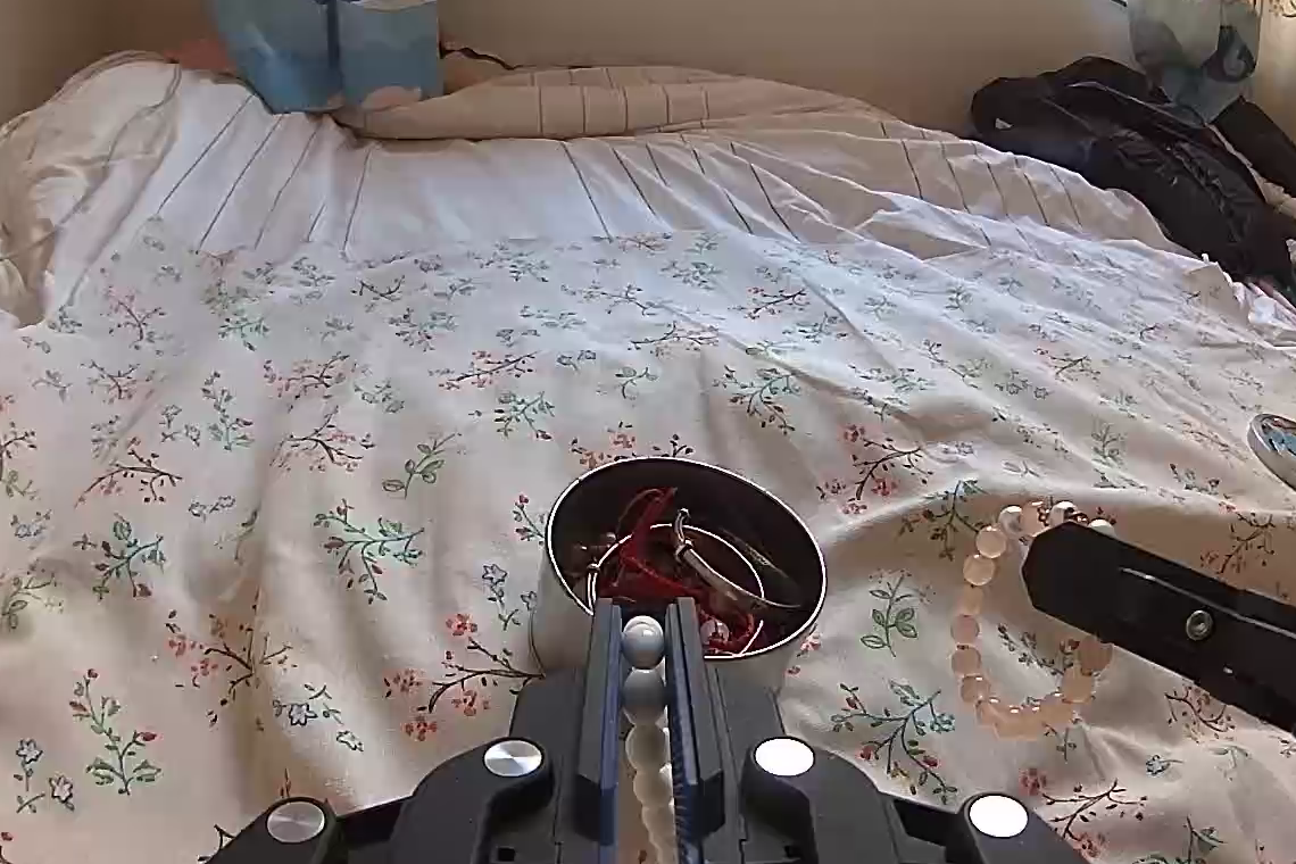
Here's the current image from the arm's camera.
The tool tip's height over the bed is 91mm.
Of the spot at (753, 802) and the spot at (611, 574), the spot at (753, 802) is higher.
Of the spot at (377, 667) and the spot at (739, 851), the spot at (739, 851) is higher.
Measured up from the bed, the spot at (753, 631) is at 16mm.
